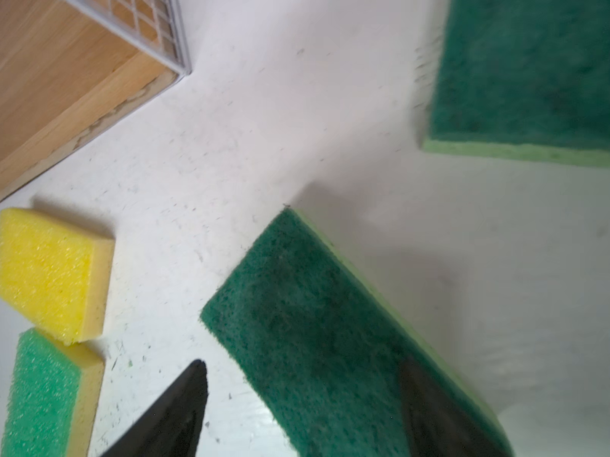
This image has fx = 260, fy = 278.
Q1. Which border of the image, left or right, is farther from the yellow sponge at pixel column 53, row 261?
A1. right

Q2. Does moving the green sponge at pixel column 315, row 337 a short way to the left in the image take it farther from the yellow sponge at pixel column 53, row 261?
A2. no

